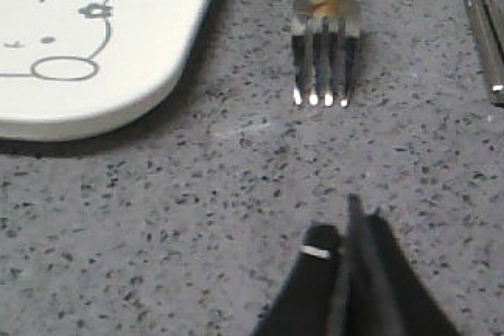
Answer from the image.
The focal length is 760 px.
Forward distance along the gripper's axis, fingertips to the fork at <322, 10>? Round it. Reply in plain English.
In the pointing direction, the distance still to close between the jaws and the fork at <322, 10> is 6 inches.

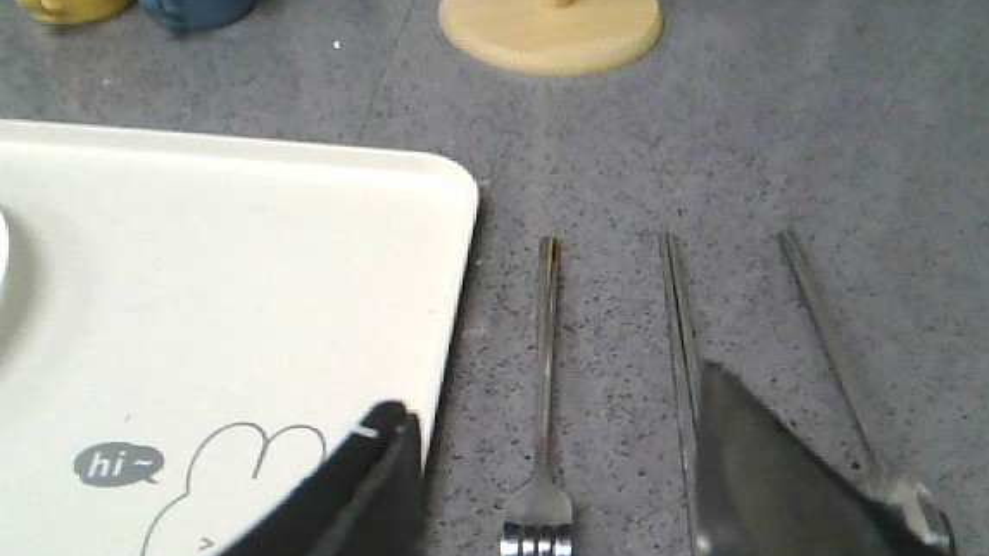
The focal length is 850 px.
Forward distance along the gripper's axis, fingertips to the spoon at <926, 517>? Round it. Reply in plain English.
In the pointing direction, the distance still to close between the jaws and the spoon at <926, 517> is 6 inches.

